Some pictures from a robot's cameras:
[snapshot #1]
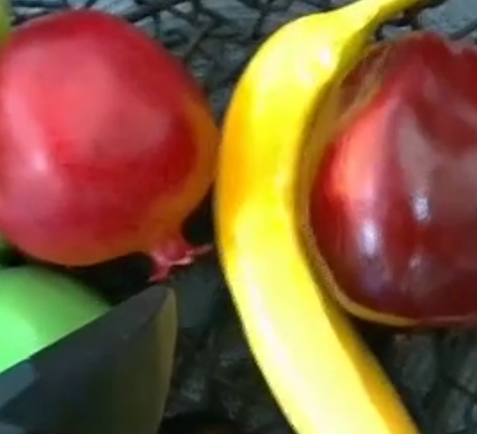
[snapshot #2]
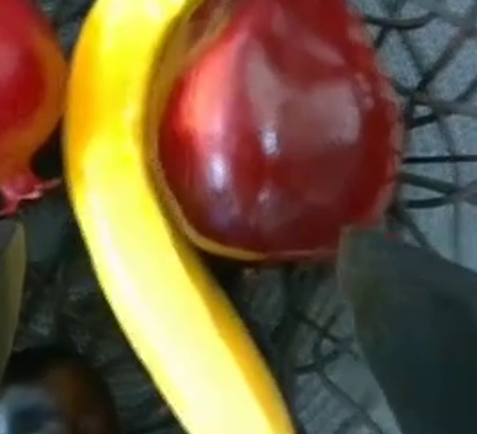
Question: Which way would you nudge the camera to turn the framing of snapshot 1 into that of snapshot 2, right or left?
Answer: right

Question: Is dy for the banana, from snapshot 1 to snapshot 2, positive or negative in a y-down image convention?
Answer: negative

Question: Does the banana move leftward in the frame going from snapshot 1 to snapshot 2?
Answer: yes

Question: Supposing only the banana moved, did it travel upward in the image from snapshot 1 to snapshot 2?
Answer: yes

